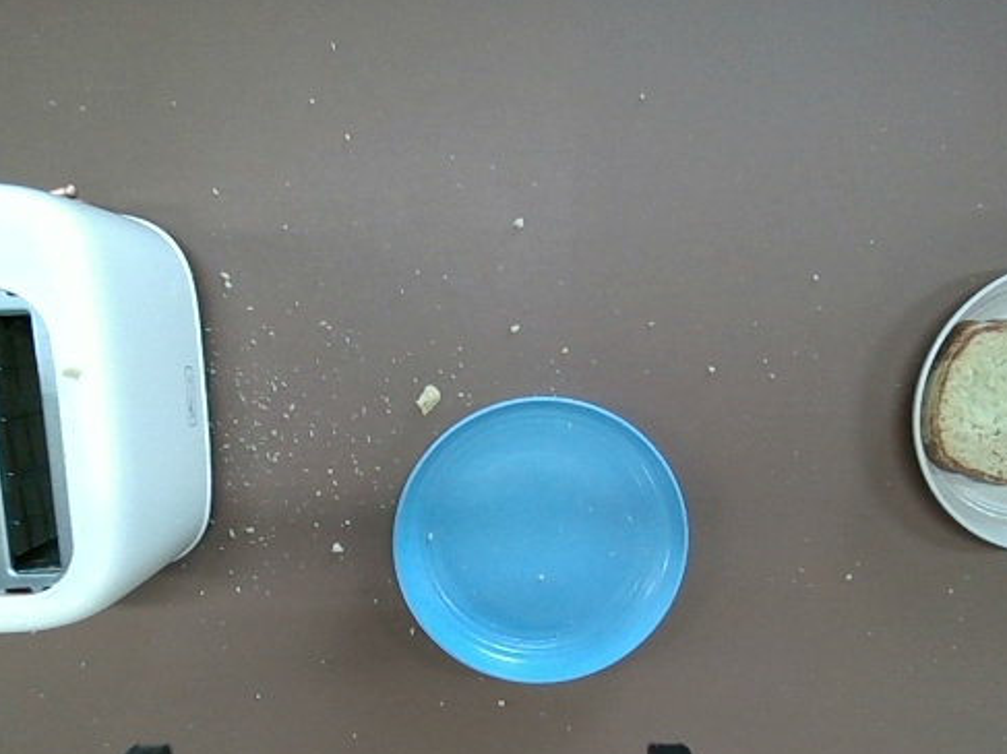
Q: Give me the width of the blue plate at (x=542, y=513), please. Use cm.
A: 19.7 cm
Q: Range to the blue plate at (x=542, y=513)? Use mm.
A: 552 mm
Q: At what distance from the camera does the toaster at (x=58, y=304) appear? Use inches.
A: 14.7 in
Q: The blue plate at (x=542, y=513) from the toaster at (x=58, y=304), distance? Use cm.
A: 32.2 cm
